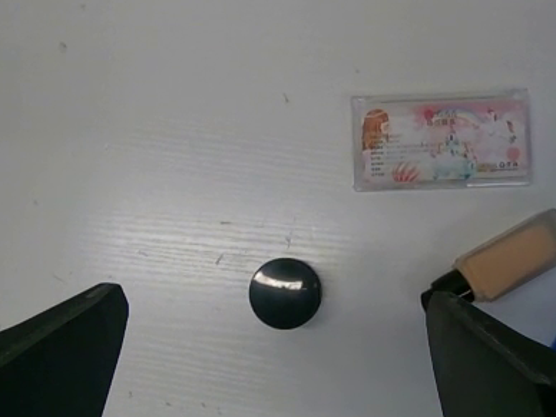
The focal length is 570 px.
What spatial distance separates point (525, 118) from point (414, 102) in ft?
0.24

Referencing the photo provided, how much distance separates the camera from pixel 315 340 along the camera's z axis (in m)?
0.37

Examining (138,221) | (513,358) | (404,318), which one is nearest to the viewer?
(513,358)

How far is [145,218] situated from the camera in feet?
1.31

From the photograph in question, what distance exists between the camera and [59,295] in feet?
1.31

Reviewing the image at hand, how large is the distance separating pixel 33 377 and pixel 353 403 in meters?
0.30

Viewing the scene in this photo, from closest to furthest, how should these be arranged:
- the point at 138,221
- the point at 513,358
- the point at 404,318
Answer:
the point at 513,358 < the point at 404,318 < the point at 138,221

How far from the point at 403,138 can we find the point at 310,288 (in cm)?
12.0

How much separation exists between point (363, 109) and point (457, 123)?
6.4 centimetres

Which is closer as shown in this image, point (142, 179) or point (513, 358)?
point (513, 358)

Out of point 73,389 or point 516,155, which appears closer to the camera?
point 73,389

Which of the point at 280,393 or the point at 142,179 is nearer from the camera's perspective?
the point at 280,393

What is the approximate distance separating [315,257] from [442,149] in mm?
111

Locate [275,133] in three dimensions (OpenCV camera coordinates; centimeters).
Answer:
(-0.1, -5.1, 39.4)

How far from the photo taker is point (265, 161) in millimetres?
393

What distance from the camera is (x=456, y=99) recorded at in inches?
14.92

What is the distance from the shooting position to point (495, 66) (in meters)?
0.38

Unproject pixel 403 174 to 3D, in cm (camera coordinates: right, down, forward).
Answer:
(8.4, -2.3, 37.8)

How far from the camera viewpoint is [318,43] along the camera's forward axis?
1.306 feet

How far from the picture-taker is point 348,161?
1.267 feet

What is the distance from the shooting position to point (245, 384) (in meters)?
0.38

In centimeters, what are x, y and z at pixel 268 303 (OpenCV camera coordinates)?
(-0.6, 5.9, 35.0)

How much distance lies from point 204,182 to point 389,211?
129 mm
